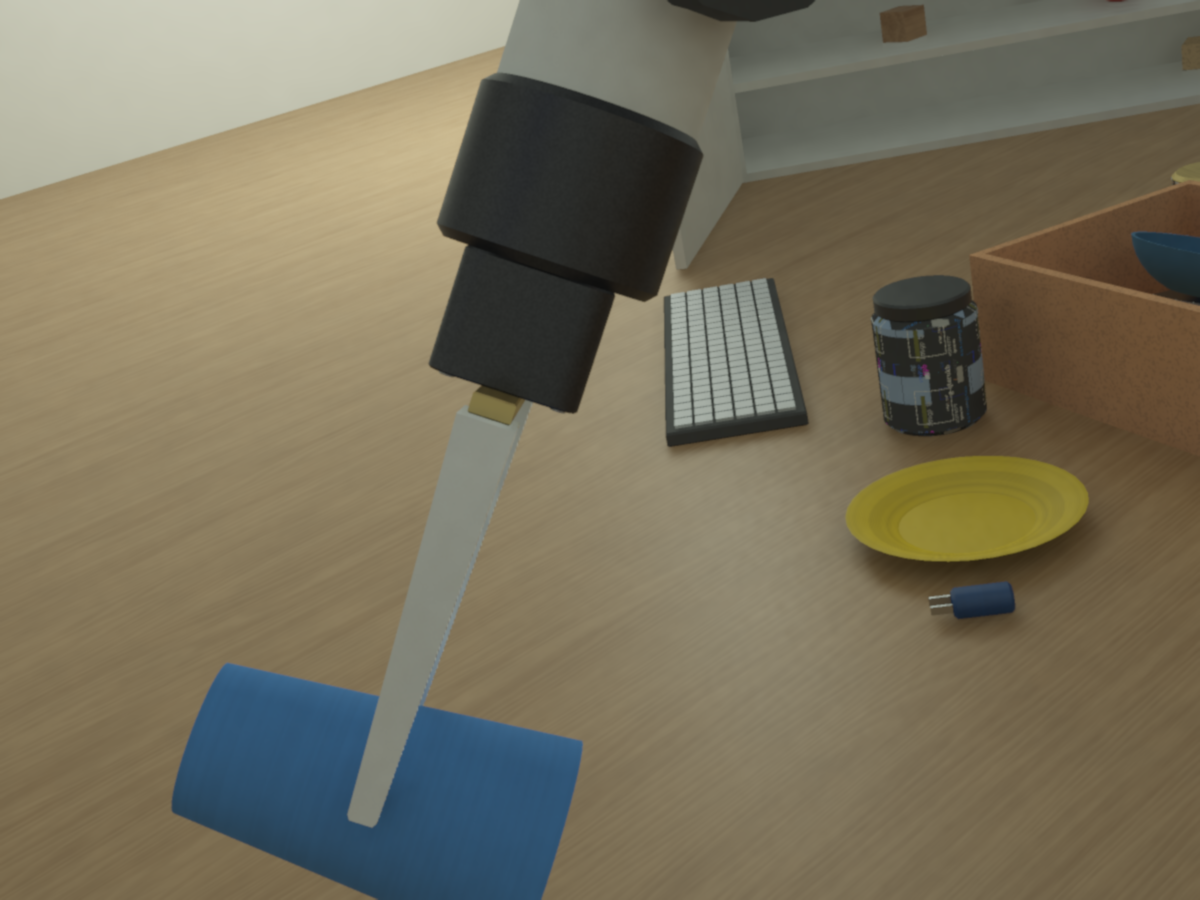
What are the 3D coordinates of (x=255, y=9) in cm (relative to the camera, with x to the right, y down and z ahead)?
(-85.3, -109.0, 385.5)

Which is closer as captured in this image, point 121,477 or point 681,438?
point 681,438

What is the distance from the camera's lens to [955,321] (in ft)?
4.258

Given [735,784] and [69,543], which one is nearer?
[735,784]

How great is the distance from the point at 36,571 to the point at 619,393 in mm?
584

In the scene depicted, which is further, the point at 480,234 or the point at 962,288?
the point at 962,288

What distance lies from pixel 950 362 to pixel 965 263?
494 mm

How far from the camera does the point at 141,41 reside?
367.5 centimetres

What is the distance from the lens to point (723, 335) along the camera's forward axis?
1647 millimetres

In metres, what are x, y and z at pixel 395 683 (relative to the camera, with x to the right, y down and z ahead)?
(-0.056, 0.064, 0.429)

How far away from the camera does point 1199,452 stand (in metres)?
1.207

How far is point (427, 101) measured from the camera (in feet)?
12.064

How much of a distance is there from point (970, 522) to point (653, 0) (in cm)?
81.0

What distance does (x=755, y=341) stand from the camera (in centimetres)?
160.1

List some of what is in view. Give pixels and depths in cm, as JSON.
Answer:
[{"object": "jar", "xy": [928, 355], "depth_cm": 130.4}, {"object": "cup", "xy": [434, 814], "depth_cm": 45.1}]

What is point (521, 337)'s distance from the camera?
0.434 meters

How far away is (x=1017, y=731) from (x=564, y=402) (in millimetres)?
576

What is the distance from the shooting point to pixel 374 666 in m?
1.144
